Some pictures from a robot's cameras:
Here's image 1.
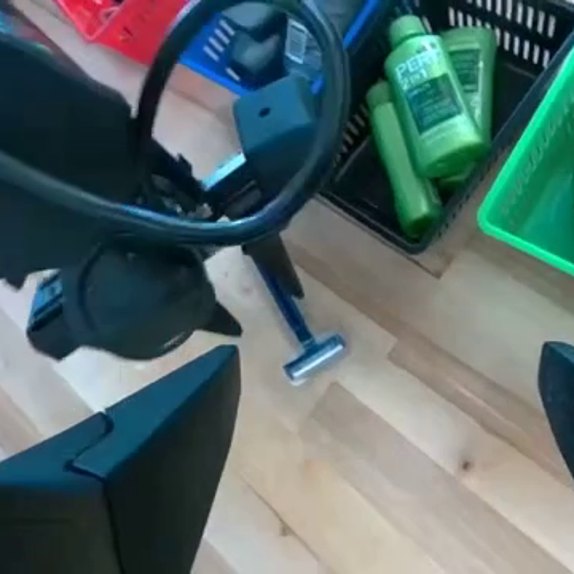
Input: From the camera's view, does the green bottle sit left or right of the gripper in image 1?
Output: right
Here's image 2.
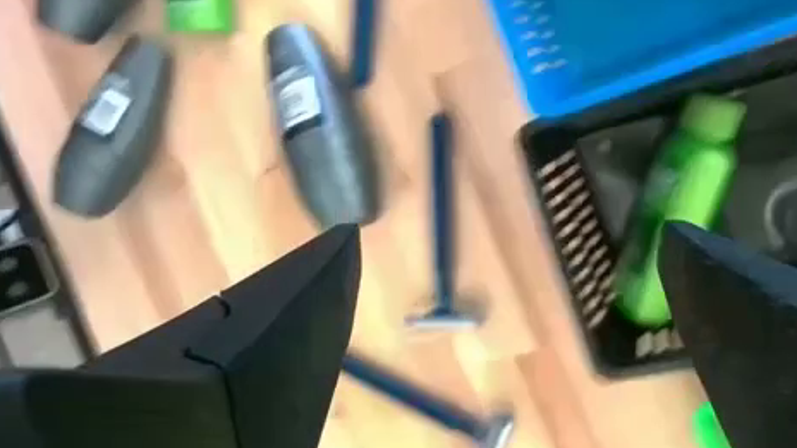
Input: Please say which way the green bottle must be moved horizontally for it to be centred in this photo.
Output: left
